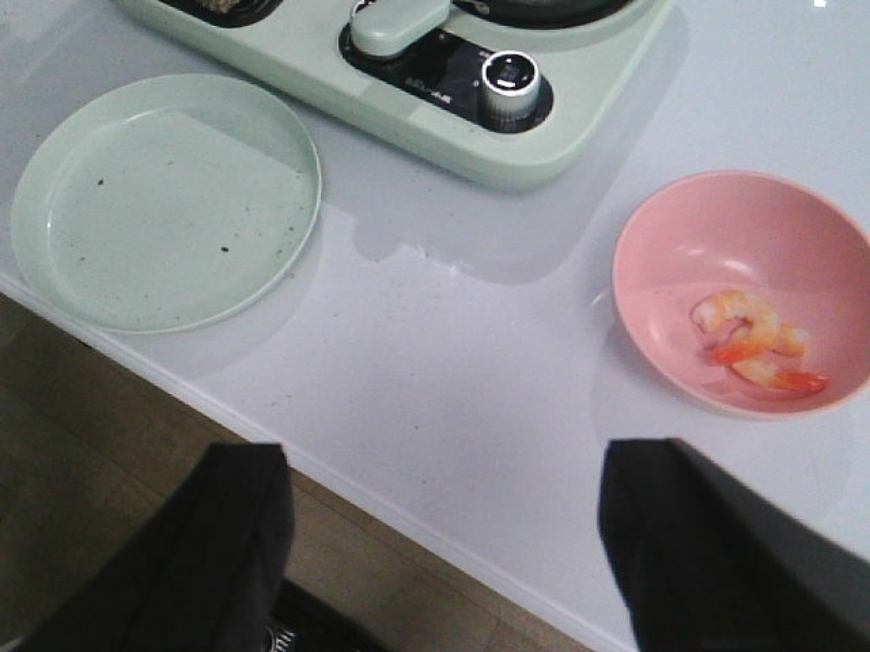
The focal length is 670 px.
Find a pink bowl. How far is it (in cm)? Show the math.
Pixel: (714, 231)
Endpoints: (741, 171), (741, 412)
Span in the image = 412 - 171 = 241 px
True span ≈ 12.6 cm
Distance = focal length * true span / span in the image = 670 * 12.6 / 241 = 35.0 cm
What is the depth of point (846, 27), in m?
0.474
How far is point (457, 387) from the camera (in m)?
0.373
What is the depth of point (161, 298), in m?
0.394
